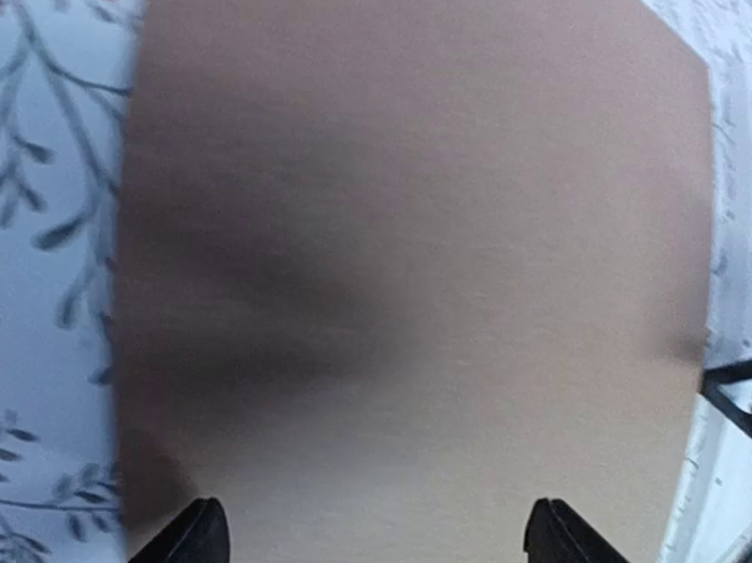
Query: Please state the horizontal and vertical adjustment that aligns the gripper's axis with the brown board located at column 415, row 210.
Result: right 1.0 cm, then up 4.5 cm
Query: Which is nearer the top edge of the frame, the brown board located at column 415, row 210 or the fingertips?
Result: the brown board located at column 415, row 210
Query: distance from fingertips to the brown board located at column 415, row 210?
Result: 7.9 cm
